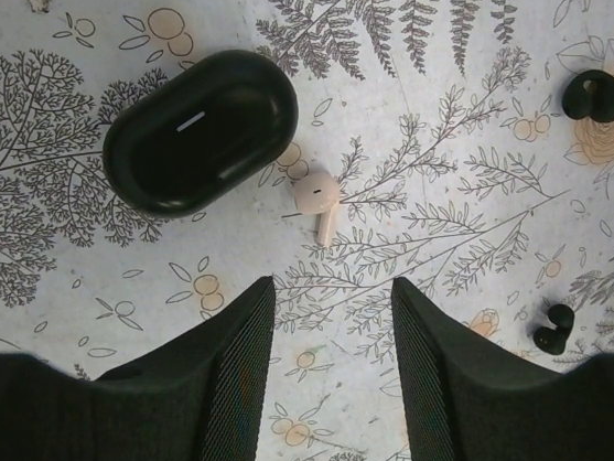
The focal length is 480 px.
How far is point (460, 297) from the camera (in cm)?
22.8
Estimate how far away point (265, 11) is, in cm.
16.3
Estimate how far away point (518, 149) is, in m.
0.211
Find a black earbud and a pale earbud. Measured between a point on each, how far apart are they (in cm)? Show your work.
Black earbud: pixel (548, 336), depth ≈ 24.4 cm
Pale earbud: pixel (314, 188), depth ≈ 17.8 cm
Difference across the image ≈ 13.7 cm
Depth difference = 24.4 − 17.8 = 6.6 cm
Total distance = √(difference across the image² + depth difference²) = √(13.7² + 6.6²) = 15.2 cm
